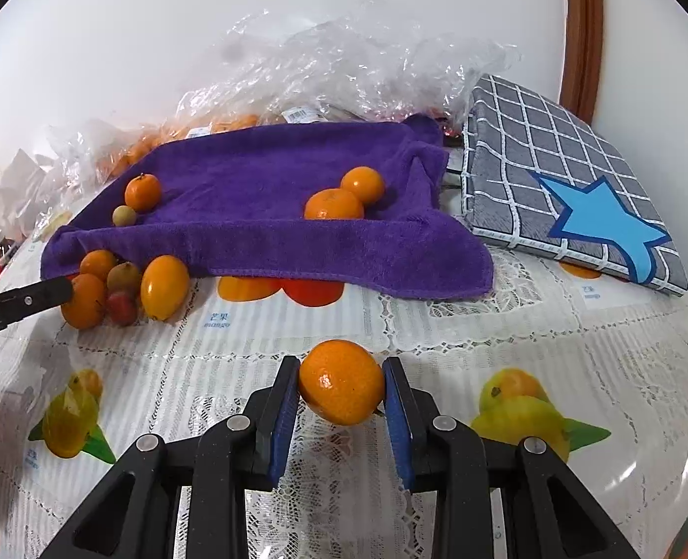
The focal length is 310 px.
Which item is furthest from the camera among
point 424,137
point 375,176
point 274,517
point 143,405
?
point 424,137

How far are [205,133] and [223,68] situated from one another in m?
0.125

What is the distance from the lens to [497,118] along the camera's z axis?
0.282m

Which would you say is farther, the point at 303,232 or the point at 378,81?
the point at 378,81

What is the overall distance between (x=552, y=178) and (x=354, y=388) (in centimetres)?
28.6

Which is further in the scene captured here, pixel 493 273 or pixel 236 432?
pixel 493 273

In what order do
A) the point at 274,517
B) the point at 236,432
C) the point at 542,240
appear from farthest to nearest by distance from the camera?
the point at 542,240 → the point at 274,517 → the point at 236,432

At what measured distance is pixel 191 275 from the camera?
0.195 metres

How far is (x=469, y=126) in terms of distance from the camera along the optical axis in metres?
0.297

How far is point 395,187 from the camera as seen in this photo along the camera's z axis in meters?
0.247

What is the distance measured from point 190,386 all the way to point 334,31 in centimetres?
46.7

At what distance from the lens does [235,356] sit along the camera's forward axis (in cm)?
15.0

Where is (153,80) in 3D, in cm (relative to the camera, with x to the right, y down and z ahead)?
(-34.3, -36.4, 38.5)

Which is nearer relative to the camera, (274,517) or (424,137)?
(274,517)

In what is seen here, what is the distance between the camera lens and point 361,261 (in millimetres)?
169

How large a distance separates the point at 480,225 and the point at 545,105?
293mm

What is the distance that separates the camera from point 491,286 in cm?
16.4

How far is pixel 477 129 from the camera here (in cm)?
26.6

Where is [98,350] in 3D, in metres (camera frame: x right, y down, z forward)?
(-0.163, 0.046, 0.151)

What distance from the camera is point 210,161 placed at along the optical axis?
13.11 inches

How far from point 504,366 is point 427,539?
0.303 ft

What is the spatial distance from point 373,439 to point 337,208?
0.136 metres

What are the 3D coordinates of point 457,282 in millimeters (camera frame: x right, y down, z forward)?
(63, 1, 161)
